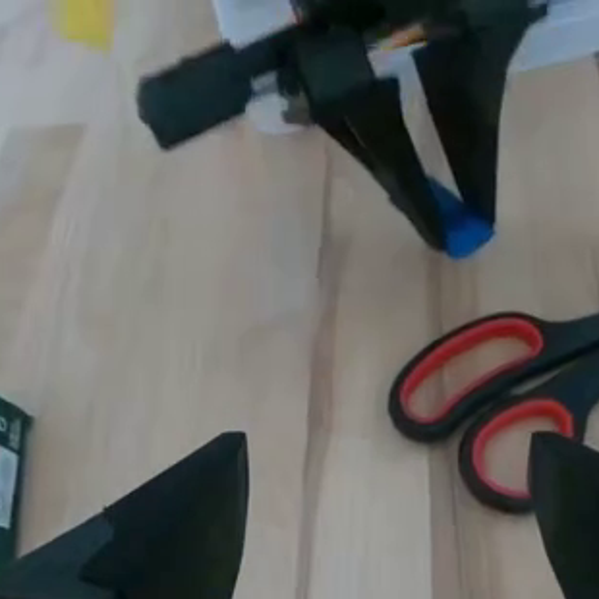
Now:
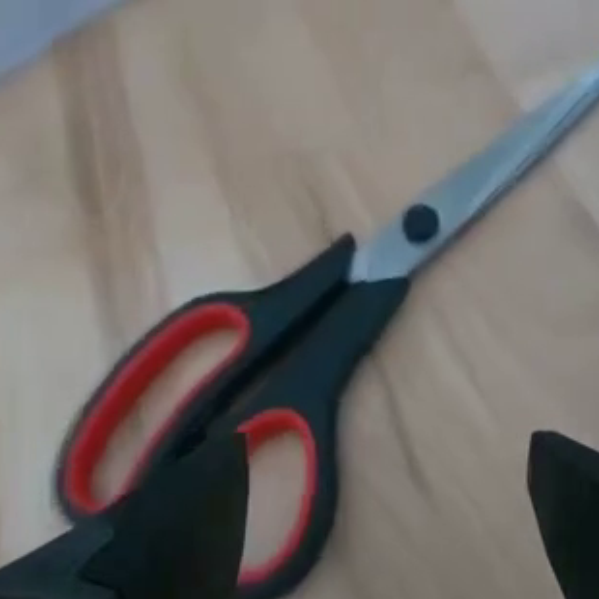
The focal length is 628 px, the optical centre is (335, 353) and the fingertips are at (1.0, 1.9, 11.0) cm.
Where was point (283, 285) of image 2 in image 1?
[570, 324]
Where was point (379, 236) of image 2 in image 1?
out of view
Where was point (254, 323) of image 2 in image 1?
[545, 342]
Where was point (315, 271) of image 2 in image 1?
[594, 323]
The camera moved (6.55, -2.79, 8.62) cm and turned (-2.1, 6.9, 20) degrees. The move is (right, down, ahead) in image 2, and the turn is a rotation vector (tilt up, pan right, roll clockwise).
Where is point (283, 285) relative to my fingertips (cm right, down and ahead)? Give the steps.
Same point in image 1: (570, 324)
Lens distortion: small
With the camera's turn undone = (570, 324) rotated by (2.1, -6.9, -20) degrees = (462, 239)
Disparity in x = 462 − 283 = 179 px
Pixels from centre = 462 − 335 = 127 px
Depth = (focal length × move right − pixels from centre × move ahead) ÷ disparity = (628 × 6.55 − 127 × 8.62) ÷ 179 = (4113.4 − 1094.74) ÷ 179 = 3018.66 ÷ 179 = 16.9 cm
Right of the camera = (x − centre x) × depth ÷ focal length = (283 − 335) × 16.9 ÷ 628 = -1.4 cm
Down from the camera = (y − centre y) × depth ÷ focal length = (285 − 353) × 16.9 ÷ 628 = -1.8 cm
From the fingertips = (right, down, depth) − fingertips = (-1.4, -1.8, 16.9) − (1.0, 1.9, 11.0) = (-2.4, -3.7, 5.9) cm
If I closed now, would that point be between the fingertips? no
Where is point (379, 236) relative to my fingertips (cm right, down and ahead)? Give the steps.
Same point in image 1: out of view, so can't triangulate
Depth by eye ≈ 17.1 cm
Right of the camera = (x − centre x) × depth ÷ focal length = (379 − 335) × 17.1 ÷ 628 = 1.2 cm
Down from the camera = (y − centre y) × depth ÷ focal length = (236 − 353) × 17.1 ÷ 628 = -3.2 cm
From the fingertips = (right, down, depth) − fingertips = (1.2, -3.2, 17.1) − (1.0, 1.9, 11.0) = (0.2, -5.1, 6.1) cm
If I closed now, would that point be between the fingertips? no
